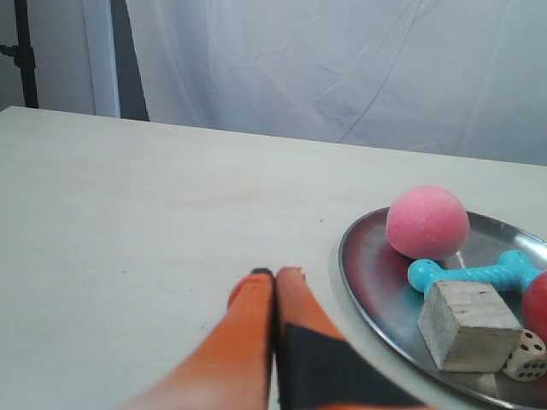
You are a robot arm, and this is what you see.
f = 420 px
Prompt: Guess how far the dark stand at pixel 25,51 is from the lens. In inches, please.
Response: 29.6 inches from the camera.

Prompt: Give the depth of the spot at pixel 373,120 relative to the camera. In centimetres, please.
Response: Around 83.0 centimetres.

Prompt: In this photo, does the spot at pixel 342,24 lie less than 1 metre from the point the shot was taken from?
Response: yes

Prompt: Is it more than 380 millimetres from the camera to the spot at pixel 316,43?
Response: yes

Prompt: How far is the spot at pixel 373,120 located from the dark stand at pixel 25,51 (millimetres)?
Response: About 651 millimetres, straight-line.

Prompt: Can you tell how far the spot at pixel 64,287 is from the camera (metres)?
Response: Approximately 0.363 metres.

